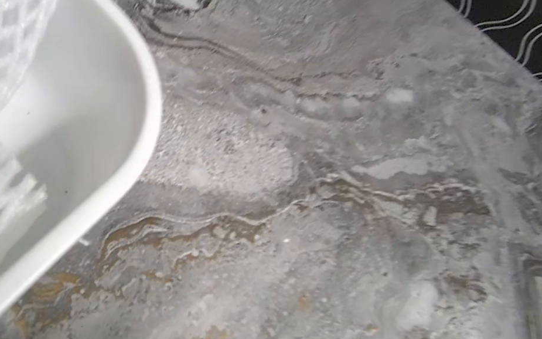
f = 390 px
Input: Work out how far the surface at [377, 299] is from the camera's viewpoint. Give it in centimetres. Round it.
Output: Roughly 22 cm.
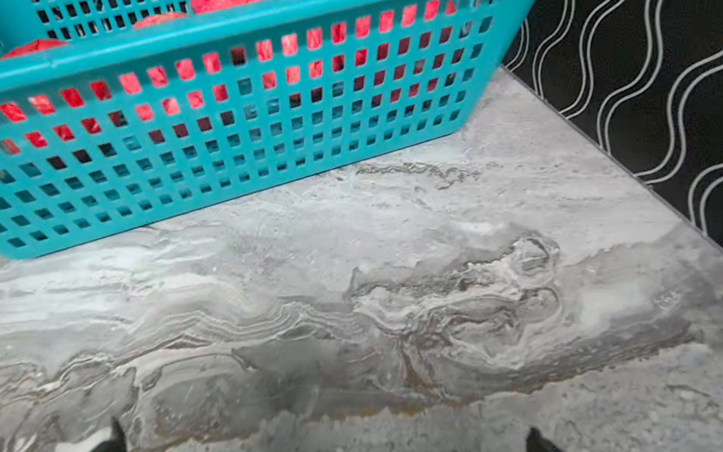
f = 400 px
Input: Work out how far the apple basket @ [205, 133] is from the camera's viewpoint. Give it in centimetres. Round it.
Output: Roughly 19 cm.
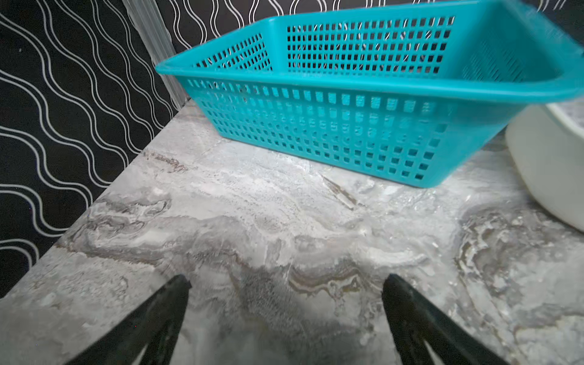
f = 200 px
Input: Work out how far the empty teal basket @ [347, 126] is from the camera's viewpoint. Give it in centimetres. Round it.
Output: Roughly 18 cm.
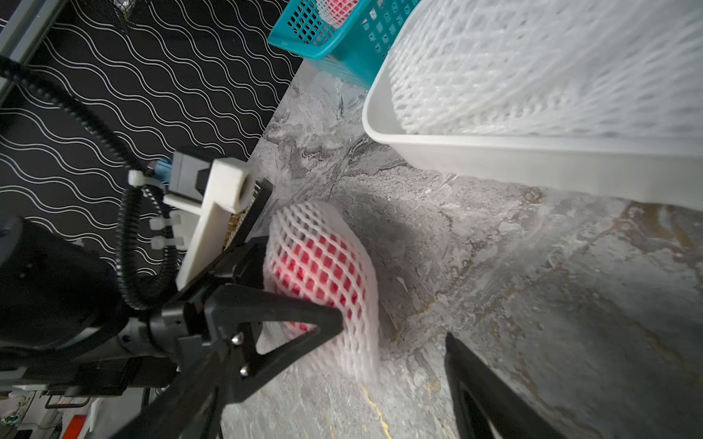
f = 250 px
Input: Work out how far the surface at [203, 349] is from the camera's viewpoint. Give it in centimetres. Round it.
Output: Roughly 15 cm.
